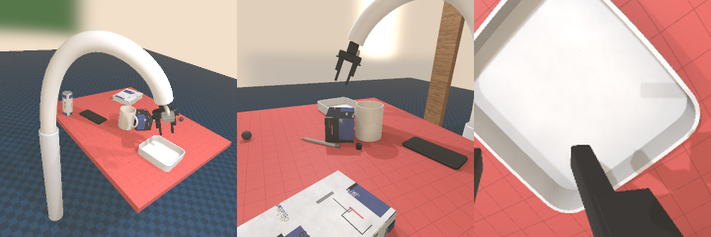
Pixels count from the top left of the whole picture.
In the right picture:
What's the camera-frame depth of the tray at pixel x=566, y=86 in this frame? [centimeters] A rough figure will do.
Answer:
24 cm or so.
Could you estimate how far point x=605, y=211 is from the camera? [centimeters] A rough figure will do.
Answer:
Around 8 cm.
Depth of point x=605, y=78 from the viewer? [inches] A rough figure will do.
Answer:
Looks like 9 in.
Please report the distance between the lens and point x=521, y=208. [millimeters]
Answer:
Looks like 303 mm.
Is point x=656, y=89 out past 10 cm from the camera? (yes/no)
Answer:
Yes.
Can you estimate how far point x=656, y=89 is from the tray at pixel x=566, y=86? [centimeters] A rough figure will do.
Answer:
Around 7 cm, point to point.
